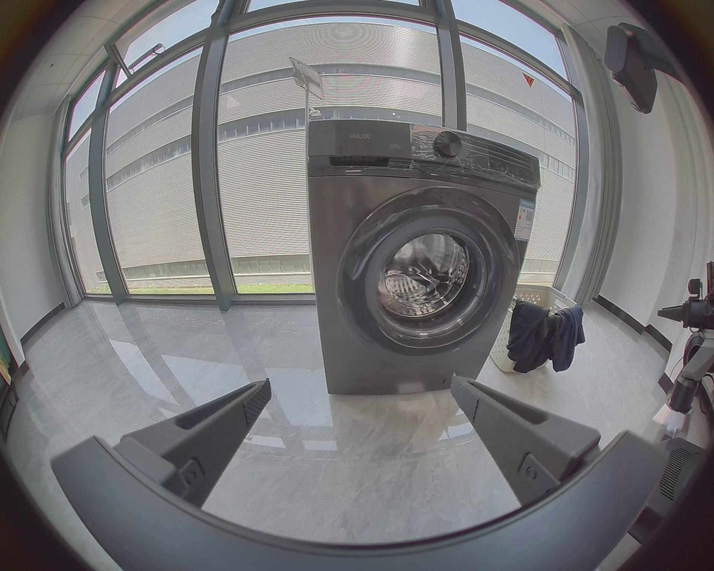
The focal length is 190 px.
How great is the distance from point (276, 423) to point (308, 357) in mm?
344

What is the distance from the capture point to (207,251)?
1030 millimetres

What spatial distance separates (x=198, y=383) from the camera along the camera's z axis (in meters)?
0.66

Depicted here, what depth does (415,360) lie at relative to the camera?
1.831 feet

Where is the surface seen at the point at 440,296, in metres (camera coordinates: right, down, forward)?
(0.242, 0.035, 0.528)

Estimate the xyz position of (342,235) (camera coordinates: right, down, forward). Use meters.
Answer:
(-0.030, -0.111, 0.427)

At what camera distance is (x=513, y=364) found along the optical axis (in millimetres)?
668

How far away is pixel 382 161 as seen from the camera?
1.150ft

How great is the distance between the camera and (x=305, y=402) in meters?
0.65

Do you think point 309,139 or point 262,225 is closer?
point 309,139

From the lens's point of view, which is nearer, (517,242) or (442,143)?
(442,143)

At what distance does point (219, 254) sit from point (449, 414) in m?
1.51

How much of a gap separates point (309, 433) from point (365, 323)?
0.43 m

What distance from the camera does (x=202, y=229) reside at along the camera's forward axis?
3.179ft

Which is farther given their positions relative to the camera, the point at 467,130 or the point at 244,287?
the point at 244,287

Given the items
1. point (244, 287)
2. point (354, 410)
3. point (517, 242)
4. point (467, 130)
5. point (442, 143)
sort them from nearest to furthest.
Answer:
point (442, 143) → point (517, 242) → point (354, 410) → point (467, 130) → point (244, 287)

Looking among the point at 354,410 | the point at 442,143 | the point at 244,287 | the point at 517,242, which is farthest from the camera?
the point at 244,287

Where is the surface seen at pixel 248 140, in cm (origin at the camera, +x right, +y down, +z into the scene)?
(-65.3, -87.6, 90.9)

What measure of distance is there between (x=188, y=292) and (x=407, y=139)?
5.978 feet

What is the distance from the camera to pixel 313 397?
66.7 centimetres

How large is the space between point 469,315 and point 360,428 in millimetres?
504

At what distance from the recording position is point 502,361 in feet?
2.35

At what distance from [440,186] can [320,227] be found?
0.898 ft
